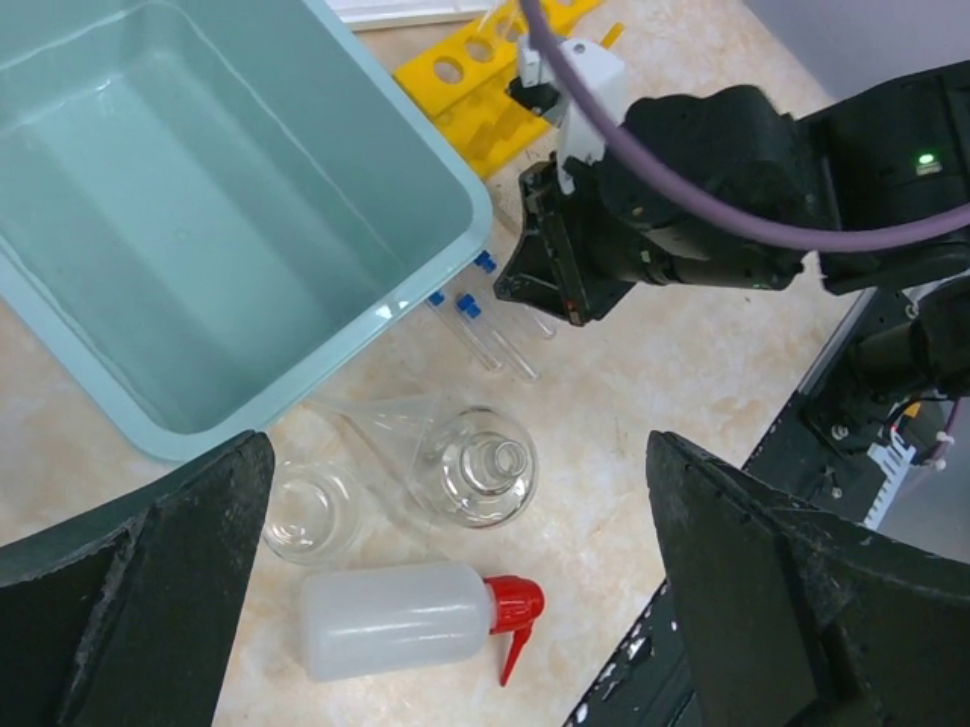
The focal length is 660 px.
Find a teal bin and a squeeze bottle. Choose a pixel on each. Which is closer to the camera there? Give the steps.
Teal bin: pixel (170, 159), depth ≈ 44.5 cm
Squeeze bottle: pixel (403, 617), depth ≈ 36.9 cm
Depths: 36.9 < 44.5
Closer to the camera: squeeze bottle
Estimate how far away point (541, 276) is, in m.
0.429
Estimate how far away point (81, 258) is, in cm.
40.9
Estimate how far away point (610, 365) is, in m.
0.521
